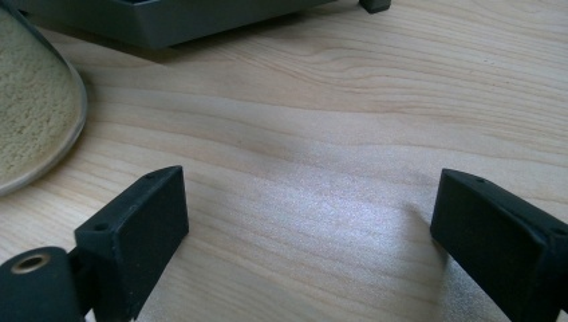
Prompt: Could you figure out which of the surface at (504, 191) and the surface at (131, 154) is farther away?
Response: The surface at (131, 154)

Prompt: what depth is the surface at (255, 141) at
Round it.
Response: 4 inches

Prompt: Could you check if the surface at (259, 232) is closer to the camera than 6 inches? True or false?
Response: True

